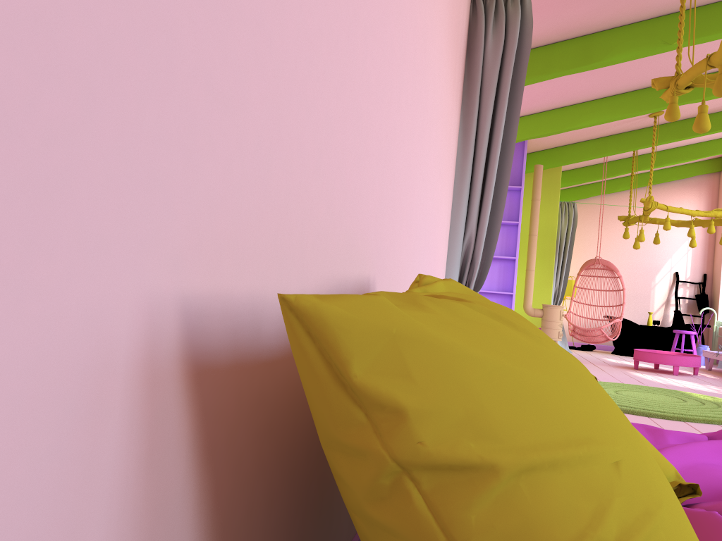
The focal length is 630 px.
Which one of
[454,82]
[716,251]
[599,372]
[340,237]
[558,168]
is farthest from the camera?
[716,251]

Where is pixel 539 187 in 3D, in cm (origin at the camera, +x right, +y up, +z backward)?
(254, 129, -892)

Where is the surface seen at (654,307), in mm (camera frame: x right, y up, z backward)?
(6052, -614, -12886)

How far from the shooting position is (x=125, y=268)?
1.85ft

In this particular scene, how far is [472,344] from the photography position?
71 centimetres

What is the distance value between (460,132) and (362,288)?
261 centimetres

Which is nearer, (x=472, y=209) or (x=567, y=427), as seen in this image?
(x=567, y=427)

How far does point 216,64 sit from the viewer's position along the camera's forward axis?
704mm

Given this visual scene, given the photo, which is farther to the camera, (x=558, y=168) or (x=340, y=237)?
(x=558, y=168)

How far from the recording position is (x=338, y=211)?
1.26 metres

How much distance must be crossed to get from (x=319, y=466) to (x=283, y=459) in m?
0.24

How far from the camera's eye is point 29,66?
0.43 m

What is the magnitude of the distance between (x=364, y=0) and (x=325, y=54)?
32 centimetres

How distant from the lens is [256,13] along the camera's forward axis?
80cm

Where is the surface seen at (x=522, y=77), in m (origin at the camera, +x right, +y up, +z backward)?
(0.99, 1.23, -3.86)

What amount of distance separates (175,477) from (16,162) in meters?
0.40

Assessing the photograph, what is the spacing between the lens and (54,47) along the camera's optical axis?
1.50 ft

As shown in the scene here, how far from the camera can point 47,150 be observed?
1.50 feet

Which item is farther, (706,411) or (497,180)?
(706,411)

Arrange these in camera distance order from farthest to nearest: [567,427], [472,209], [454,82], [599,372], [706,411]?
[599,372]
[706,411]
[472,209]
[454,82]
[567,427]

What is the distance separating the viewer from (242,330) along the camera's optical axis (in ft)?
2.73

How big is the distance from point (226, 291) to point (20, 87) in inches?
15.1

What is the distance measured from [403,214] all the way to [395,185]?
0.21 m
